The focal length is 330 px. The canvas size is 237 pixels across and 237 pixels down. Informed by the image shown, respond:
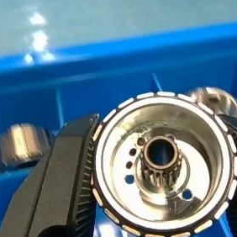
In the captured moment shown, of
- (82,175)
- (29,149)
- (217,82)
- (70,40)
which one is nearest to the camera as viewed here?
(82,175)

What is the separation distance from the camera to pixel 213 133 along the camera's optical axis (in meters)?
0.081

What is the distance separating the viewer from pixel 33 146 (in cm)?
17.0

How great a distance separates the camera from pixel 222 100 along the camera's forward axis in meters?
0.195

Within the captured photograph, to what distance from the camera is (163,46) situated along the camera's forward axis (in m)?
0.177

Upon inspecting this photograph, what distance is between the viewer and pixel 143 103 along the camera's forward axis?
8.7 centimetres

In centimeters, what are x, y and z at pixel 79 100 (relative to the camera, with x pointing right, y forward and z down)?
(-2.2, 18.3, -1.0)

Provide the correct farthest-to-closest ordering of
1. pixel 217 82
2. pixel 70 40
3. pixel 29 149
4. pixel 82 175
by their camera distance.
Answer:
1. pixel 70 40
2. pixel 217 82
3. pixel 29 149
4. pixel 82 175

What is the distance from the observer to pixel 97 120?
0.094 metres

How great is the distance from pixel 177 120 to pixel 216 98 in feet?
0.379

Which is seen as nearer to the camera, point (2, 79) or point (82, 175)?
point (82, 175)

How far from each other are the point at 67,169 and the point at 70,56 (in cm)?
10.6

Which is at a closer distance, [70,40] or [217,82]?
[217,82]

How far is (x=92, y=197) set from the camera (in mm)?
81

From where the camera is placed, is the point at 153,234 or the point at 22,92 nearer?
the point at 153,234

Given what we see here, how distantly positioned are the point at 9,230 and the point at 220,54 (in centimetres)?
16.1

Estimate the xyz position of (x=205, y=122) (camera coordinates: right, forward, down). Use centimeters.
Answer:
(2.1, 8.3, 0.1)

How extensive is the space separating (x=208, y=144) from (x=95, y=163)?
0.092 feet

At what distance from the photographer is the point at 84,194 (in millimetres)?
72

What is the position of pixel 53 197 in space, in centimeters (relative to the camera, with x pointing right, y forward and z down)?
(-1.3, 6.6, 1.5)

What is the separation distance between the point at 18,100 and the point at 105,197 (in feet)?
0.379

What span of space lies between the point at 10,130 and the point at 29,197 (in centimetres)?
11.3

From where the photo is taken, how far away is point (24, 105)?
181 mm
